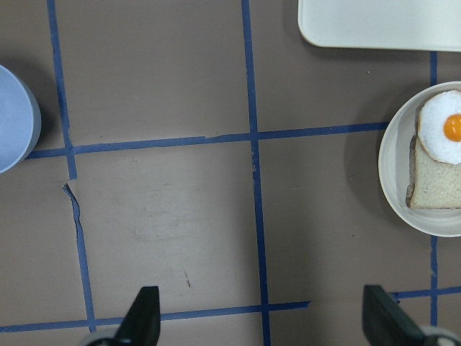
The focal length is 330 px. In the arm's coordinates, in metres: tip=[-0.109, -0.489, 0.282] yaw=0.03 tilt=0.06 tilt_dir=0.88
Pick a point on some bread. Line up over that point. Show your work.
Bread: pixel (434, 187)
Going straight down, the gripper lands at: (235, 202)
Offset right in the picture ≈ 0.261 m
Offset up in the picture ≈ 0.017 m
Picture right, in the arm's axes = (cos(yaw), sin(yaw)) = (cos(0.03), sin(0.03)) = (1.000, 0.030)
Picture up, in the arm's axes = (-sin(yaw), cos(yaw)) = (-0.030, 1.000)
Move = offset right × picture right + offset up × picture up = 0.261 × (1.000, 0.030) + 0.017 × (-0.030, 1.000) = (0.260, 0.025) m
Target = tip + move = (-0.109, -0.489) + (0.260, 0.025) = (0.151, -0.464) m
Distance to move = √(0.260² + 0.025²) = 0.261 m
Lined up already (within 0.02 m)? 0.261 ≥ 0.02, so no
